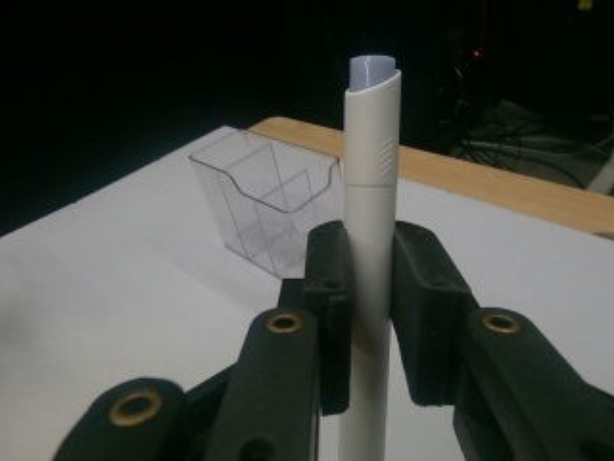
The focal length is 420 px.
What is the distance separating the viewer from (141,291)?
0.39 meters

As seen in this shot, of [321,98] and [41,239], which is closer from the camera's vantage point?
[41,239]

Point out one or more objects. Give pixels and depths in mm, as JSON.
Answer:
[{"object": "organizer", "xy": [267, 206], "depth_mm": 315}, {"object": "pen", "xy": [369, 221], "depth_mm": 93}]

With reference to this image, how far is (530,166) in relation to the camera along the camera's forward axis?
177.0 cm

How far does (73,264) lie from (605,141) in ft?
6.68

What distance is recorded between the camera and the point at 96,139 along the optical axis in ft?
3.61

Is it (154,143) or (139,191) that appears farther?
(154,143)

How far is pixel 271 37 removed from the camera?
145.4cm

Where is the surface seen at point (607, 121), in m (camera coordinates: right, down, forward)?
(1.229, -0.444, 1.644)

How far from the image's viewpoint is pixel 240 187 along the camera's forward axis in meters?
0.37

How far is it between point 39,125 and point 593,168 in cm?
195.2

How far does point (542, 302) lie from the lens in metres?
0.30

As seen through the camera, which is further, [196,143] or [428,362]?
[196,143]

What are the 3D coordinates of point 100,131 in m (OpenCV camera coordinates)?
(-0.537, -0.258, 1.103)

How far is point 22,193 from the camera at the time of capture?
100.2cm

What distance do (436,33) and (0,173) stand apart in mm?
1455

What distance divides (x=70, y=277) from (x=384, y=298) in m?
0.42

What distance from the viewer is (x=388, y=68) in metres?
0.09
